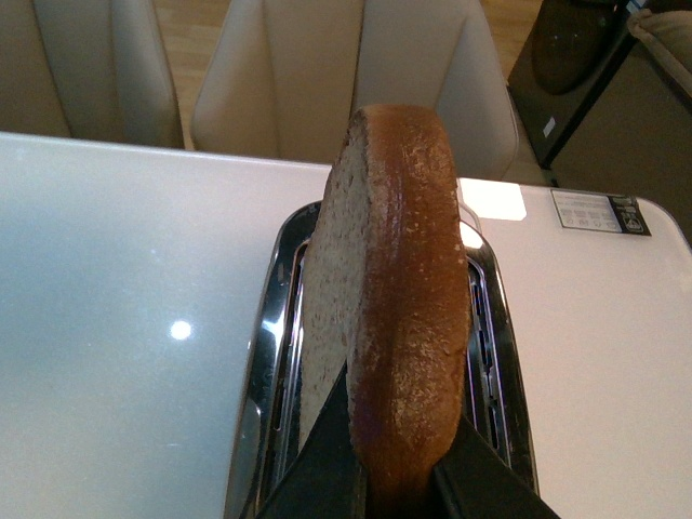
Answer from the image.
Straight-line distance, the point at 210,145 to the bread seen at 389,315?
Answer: approx. 599 millimetres
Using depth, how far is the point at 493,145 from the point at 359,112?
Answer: approx. 627 millimetres
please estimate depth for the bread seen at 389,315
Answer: approx. 67 millimetres
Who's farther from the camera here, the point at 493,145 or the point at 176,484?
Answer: the point at 493,145
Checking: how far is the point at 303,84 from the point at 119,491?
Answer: approx. 587 millimetres
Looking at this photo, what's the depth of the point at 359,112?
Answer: approx. 95 millimetres
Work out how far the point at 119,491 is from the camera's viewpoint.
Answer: approx. 352 millimetres
